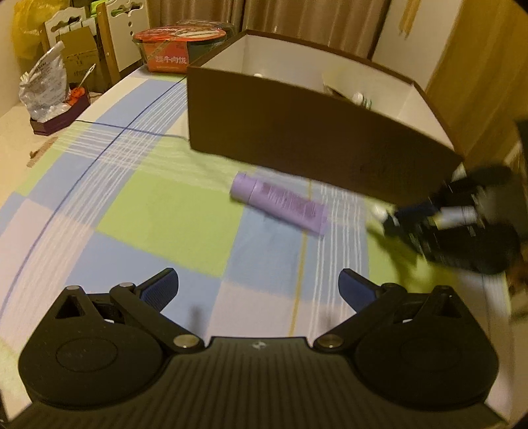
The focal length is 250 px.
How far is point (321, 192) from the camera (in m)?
0.30
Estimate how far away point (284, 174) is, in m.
0.31
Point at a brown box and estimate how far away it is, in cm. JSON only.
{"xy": [393, 152], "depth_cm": 24.2}
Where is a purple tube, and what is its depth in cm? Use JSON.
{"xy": [277, 201], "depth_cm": 25.4}
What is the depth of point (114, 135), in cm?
31.2
